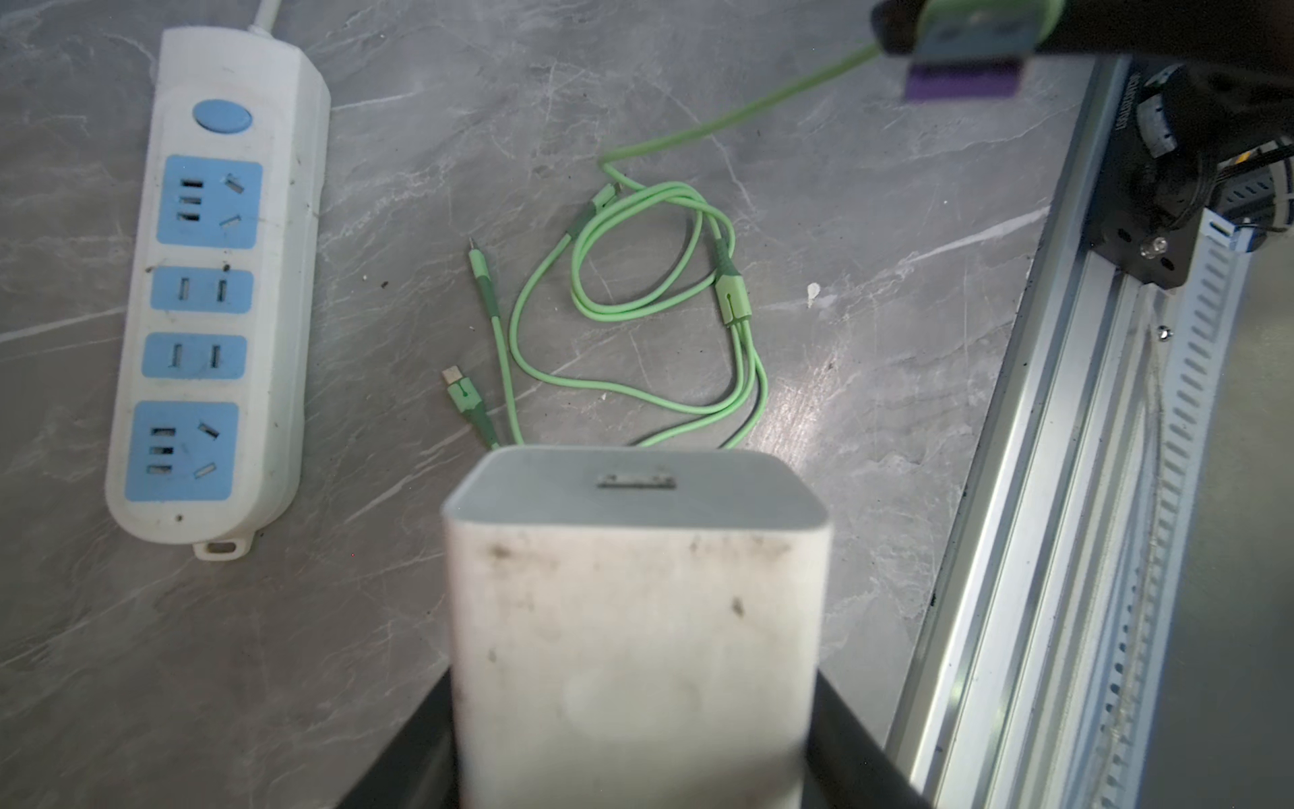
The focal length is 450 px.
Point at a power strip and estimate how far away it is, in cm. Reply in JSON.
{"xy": [209, 419], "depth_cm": 16.8}
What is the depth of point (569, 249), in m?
0.228
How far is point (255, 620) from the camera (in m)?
0.188
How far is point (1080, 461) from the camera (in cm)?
26.7
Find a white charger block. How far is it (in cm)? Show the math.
Position in the image: (640, 565)
Edge pixels: (452, 627), (819, 627)
Apparent size = 819 − 452 = 367 px
Physical size ≈ 4.9 cm
Distance from the camera = focal length × physical size ÷ apparent size = 450 × 4.9 ÷ 367 = 6.0 cm
